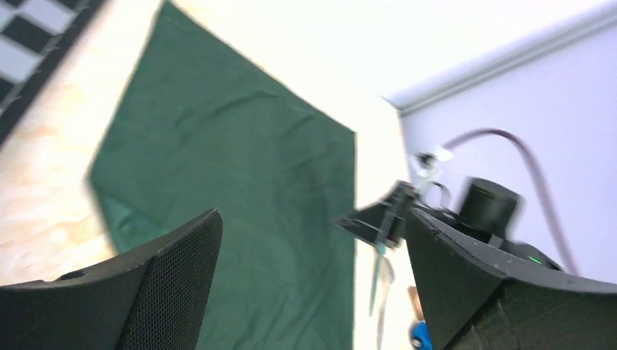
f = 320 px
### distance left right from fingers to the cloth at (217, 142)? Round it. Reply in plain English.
0.15m to the left, roughly.

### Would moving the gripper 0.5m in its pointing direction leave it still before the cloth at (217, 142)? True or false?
false

